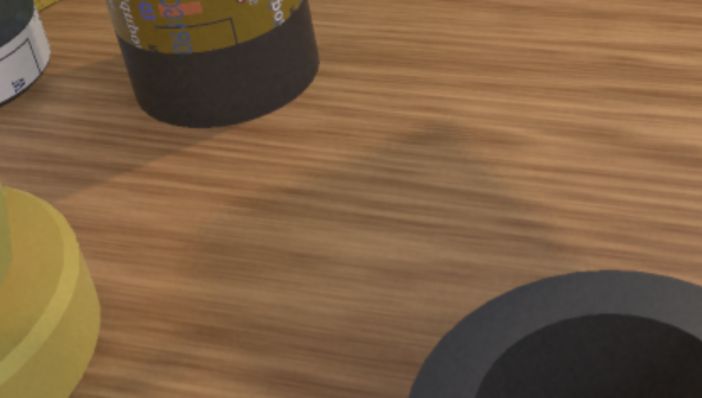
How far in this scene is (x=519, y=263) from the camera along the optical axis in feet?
1.441

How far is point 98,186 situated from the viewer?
51.7 cm

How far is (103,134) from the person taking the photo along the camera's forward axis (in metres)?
0.547

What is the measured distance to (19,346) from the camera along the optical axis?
15.63 inches

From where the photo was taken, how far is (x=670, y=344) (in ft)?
1.131

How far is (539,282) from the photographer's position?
36.2 cm

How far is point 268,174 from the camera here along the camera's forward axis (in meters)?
0.505

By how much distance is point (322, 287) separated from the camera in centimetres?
44.6

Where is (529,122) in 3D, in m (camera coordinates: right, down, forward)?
(0.077, -0.033, 0.506)

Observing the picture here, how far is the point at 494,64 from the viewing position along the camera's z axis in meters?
0.545
